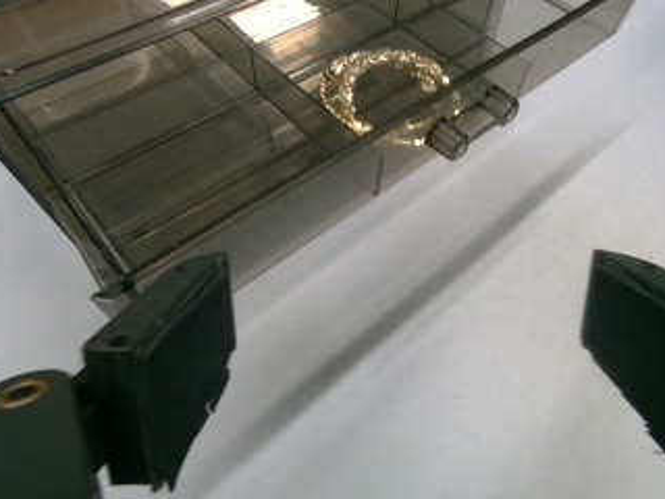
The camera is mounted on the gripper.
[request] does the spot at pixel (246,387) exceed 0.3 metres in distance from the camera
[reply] No.
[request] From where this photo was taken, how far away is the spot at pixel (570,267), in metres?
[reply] Roughly 0.206 metres.
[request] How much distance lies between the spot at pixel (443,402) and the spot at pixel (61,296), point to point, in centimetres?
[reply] Roughly 17.0 centimetres.
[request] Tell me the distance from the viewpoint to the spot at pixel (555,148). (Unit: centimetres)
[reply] Roughly 24.9 centimetres.
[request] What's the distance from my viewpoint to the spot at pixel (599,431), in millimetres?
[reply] Roughly 165 millimetres.
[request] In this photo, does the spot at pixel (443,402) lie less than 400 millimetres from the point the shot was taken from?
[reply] Yes.
